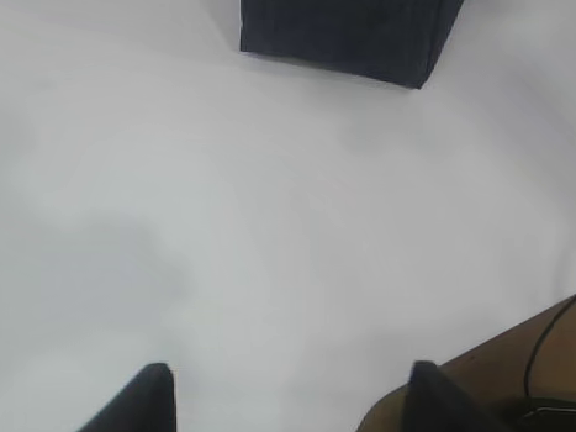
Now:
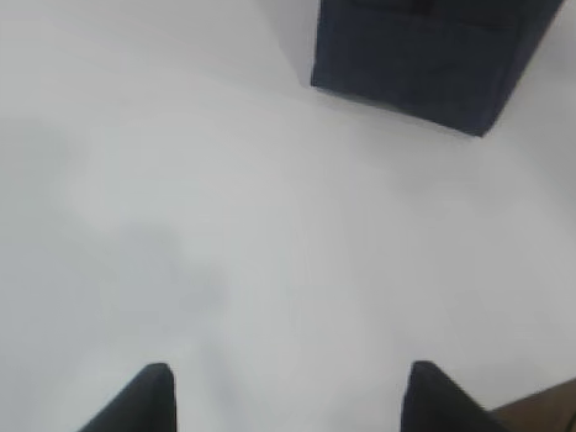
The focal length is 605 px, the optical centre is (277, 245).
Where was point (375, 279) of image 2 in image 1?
[328, 245]
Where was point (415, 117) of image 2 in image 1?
[352, 74]
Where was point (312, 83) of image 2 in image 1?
[242, 48]
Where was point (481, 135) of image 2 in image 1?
[419, 86]
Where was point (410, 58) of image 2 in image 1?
[339, 13]
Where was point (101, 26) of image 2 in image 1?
[12, 7]
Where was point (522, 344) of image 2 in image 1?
[478, 293]
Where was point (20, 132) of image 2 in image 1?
out of view
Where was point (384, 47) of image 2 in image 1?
[311, 4]
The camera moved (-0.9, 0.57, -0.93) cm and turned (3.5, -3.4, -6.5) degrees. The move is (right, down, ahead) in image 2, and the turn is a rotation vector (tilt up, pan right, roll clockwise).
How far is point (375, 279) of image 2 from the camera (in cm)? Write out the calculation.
Same point in image 1: (328, 245)
Lens distortion: small
With the camera's turn undone = (328, 245) rotated by (-3.5, 3.4, 6.5) degrees = (362, 290)
Shift in x = 362 − 375 = -13 px
Pixels from centre = 362 − 277 = 85 px
Depth = (focal length × move right − pixels from centre × move ahead) ÷ shift = (605 × (-0.9) − 85 × (-0.93)) ÷ (-13) = (-544.5 − (-79.05)) ÷ (-13) = -465.45 ÷ (-13) = 35.8 cm
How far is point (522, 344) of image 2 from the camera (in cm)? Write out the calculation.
Same point in image 1: (478, 293)
Lens distortion: small
With the camera's turn undone = (478, 293) rotated by (-3.5, 3.4, 6.5) degrees = (511, 357)
Shift in y = 357 − 344 = 13 px
Pixels from centre = 357 − 245 = 112 px
Depth = (focal length × move down − pixels from centre × move ahead) ÷ shift = (605 × 0.57 − 112 × (-0.93)) ÷ 13 = (344.85 − (-104.16)) ÷ 13 = 449.01 ÷ 13 = 34.5 cm
